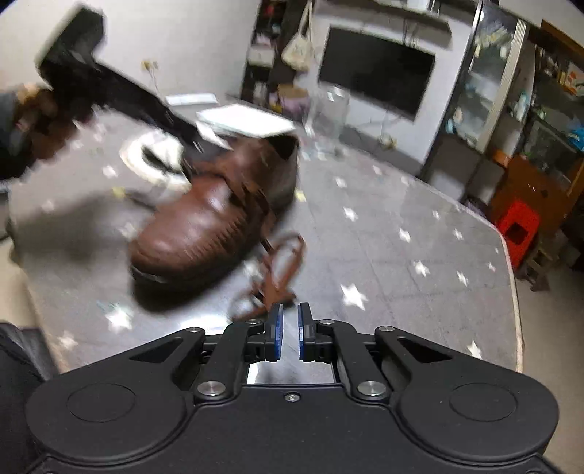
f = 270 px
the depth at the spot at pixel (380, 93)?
202.8 cm.
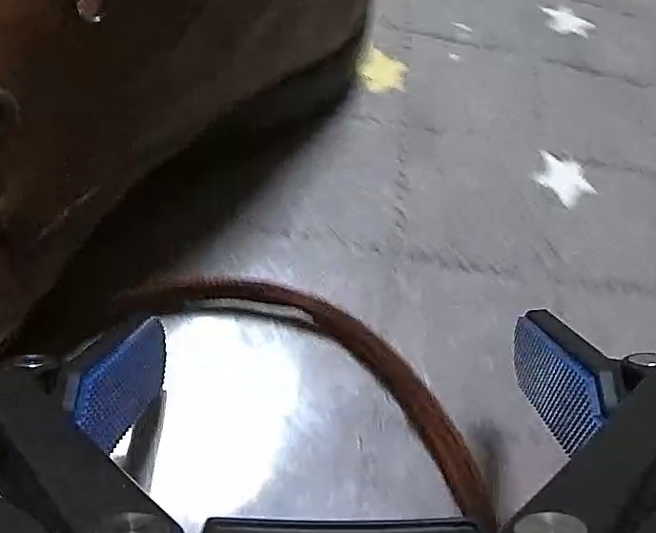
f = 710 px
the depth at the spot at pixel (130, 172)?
15.2 cm.
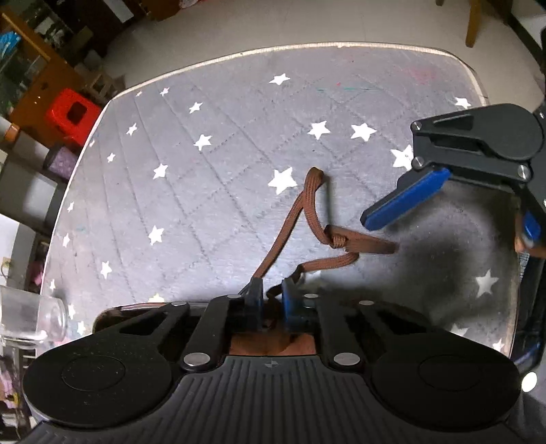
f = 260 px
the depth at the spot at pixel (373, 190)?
20.7 cm.
